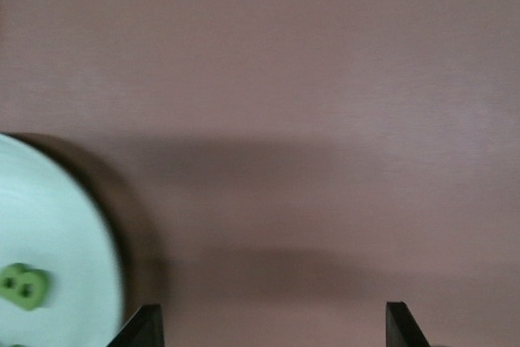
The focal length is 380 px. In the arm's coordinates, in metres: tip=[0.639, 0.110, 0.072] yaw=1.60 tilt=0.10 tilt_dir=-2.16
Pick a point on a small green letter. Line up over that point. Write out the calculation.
Small green letter: at (24, 286)
Where the gripper would land: (291, 258)
Offset right in the image ≈ -0.169 m
Offset up in the image ≈ -0.016 m
Image right, in the arm's axes = (cos(yaw), sin(yaw)) = (cos(1.60), sin(1.60)) = (-0.029, 1.000)
Image up, in the arm's axes = (-sin(yaw), cos(yaw)) = (-1.000, -0.029)
Move = offset right × image right + offset up × image up = -0.169 × (-0.029, 1.000) + (-0.016) × (-1.000, -0.029) = (0.021, -0.169) m
Goal = tip + move = (0.639, 0.110) + (0.021, -0.169) = (0.660, -0.059) m
Distance to move = √(0.021² + (-0.169)²) = 0.170 m
Lined up to begin with (within 0.02 m)? 0.170 ≥ 0.02, so no
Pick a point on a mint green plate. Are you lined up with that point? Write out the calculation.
Mint green plate: at (46, 227)
Where the gripper would land: (291, 258)
Offset right in the image ≈ -0.157 m
Offset up in the image ≈ 0.021 m
Image right, in the arm's axes = (cos(yaw), sin(yaw)) = (cos(1.60), sin(1.60)) = (-0.029, 1.000)
Image up, in the arm's axes = (-sin(yaw), cos(yaw)) = (-1.000, -0.029)
Move = offset right × image right + offset up × image up = -0.157 × (-0.029, 1.000) + 0.021 × (-1.000, -0.029) = (-0.016, -0.158) m
Goal = tip + move = (0.639, 0.110) + (-0.016, -0.158) = (0.623, -0.048) m
Distance to move = √((-0.016)² + (-0.158)²) = 0.159 m
Lined up (within 0.02 m)? 0.159 ≥ 0.02, so no
